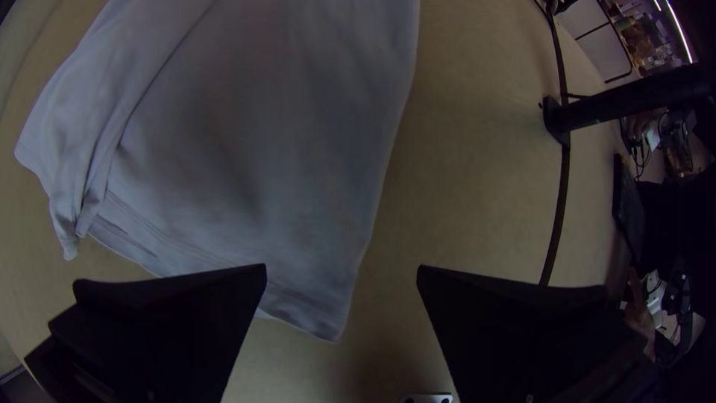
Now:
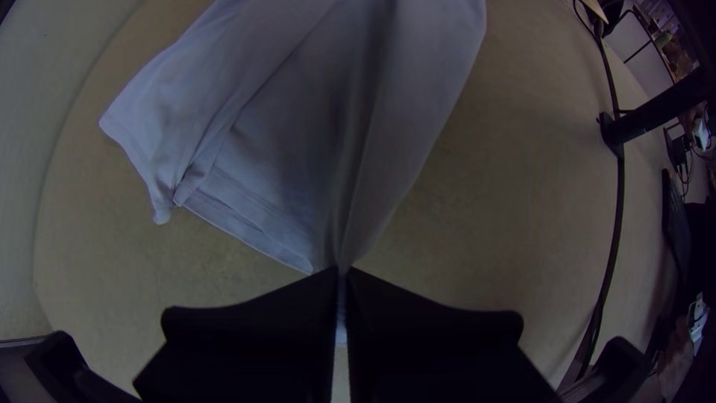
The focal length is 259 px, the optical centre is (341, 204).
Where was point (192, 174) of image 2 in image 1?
[88, 202]
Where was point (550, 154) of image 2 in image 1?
[476, 147]
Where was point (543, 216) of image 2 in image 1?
[464, 220]
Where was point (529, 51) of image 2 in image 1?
[461, 27]
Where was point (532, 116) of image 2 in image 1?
[455, 104]
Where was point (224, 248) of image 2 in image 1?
[126, 277]
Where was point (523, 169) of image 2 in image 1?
[440, 168]
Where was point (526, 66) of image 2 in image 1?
[455, 44]
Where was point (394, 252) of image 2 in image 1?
[281, 275]
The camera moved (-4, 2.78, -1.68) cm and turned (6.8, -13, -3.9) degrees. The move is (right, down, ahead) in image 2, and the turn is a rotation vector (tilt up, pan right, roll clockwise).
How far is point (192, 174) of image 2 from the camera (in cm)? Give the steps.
In image 1: (88, 202)
Lens distortion: too large to triangulate
Depth: about 17.8 cm
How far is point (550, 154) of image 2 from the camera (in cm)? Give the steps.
In image 1: (476, 147)
Lens distortion: too large to triangulate
Depth: about 16.5 cm
